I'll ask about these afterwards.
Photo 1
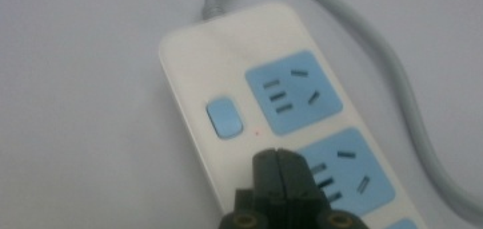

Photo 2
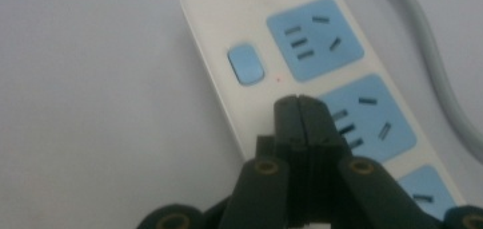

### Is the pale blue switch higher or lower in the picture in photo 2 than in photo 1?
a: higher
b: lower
a

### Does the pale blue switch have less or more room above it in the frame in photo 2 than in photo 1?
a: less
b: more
a

